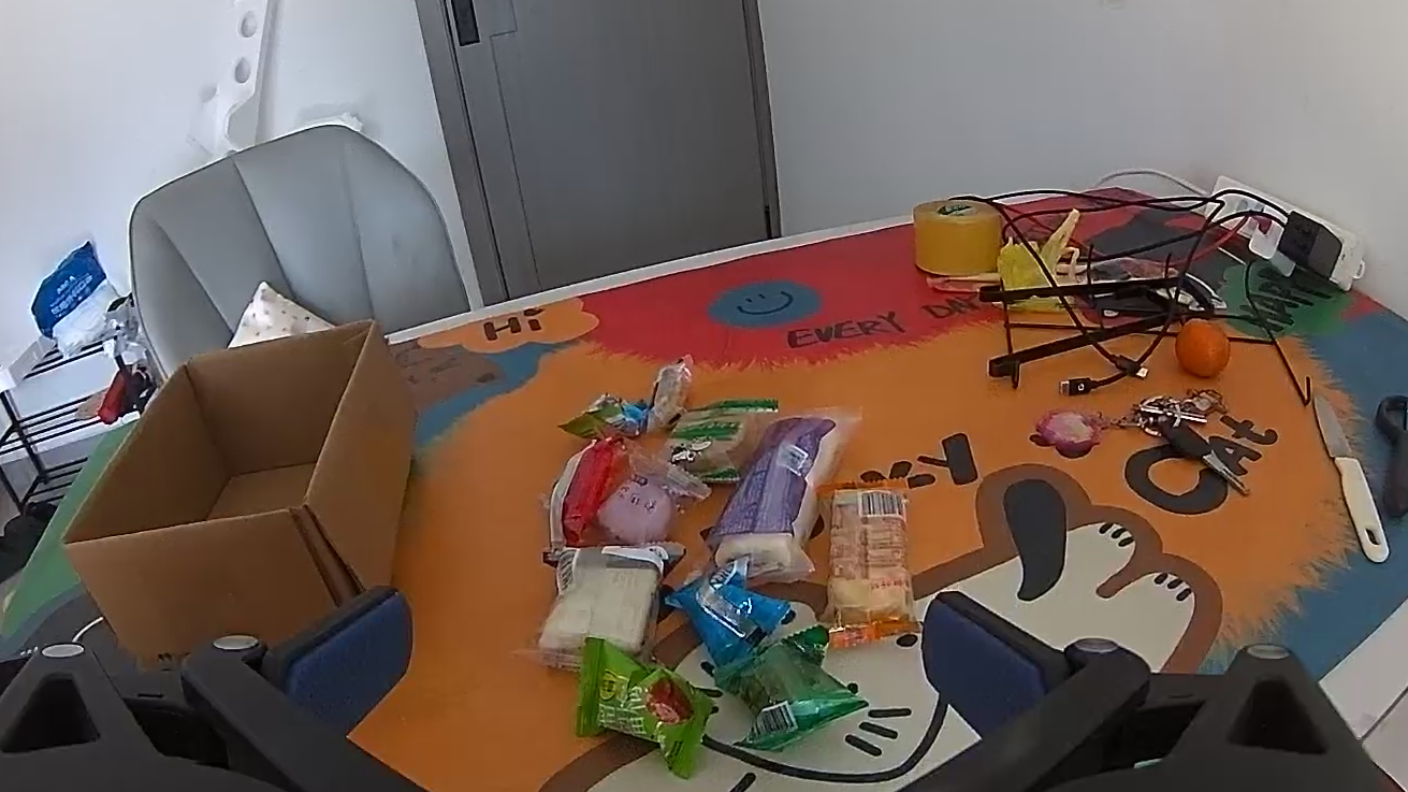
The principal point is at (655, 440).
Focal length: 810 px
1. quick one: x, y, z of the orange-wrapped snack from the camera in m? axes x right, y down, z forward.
(0.100, 0.055, 0.379)
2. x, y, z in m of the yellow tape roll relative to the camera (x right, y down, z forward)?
(0.249, -0.141, 0.634)
